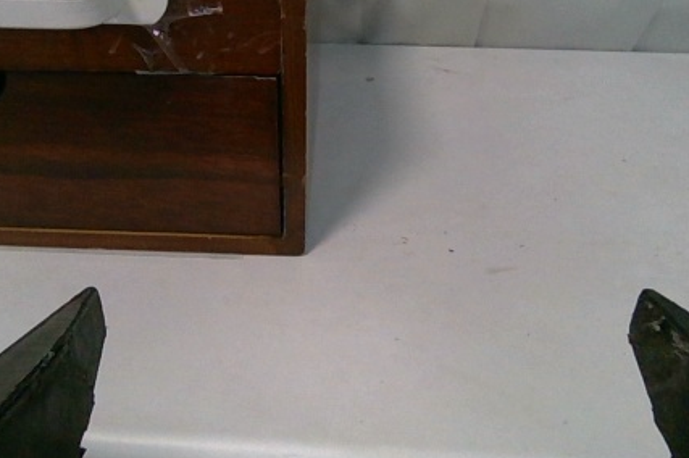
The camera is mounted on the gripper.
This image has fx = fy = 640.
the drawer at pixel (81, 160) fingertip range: 29 centimetres
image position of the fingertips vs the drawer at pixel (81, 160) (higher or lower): lower
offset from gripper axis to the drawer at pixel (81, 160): left 13 centimetres, down 11 centimetres
